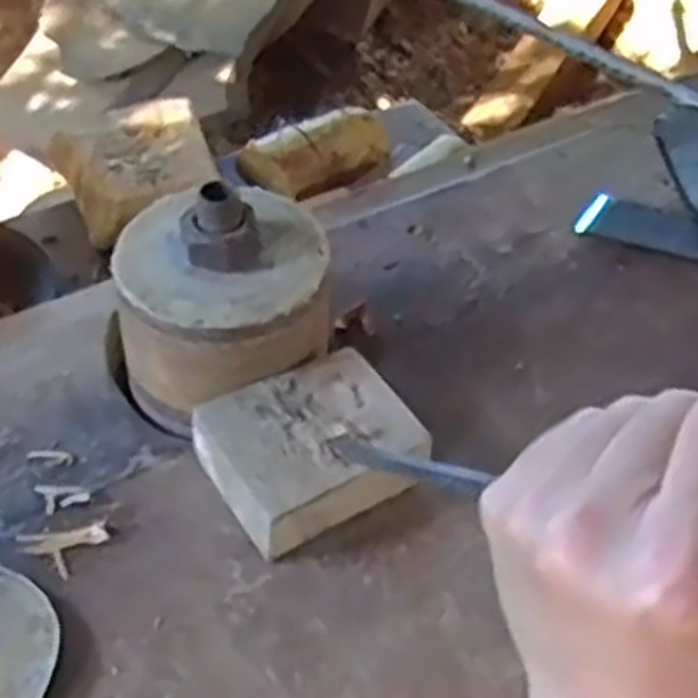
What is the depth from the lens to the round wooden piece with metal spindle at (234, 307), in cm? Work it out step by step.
Edge pixels: (187, 189), (187, 437)
Physical size across the view ≈ 11.8 cm
Size in pixels = 437 - 189 = 248 px
Focal length ≈ 1040 px
Depth = focal length * physical size / size in pixels = 1040 * 11.8 / 248 = 49.5 cm
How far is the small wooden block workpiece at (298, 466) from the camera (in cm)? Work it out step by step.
Edge pixels: (219, 494), (401, 399)
Physical size across the view ≈ 9.1 cm
Size in pixels = sqrt((401 - 219)^2 + (494 - 399)^2) = 205 px
Depth = focal length * physical size / size in pixels = 1040 * 9.1 / 205 = 46.2 cm
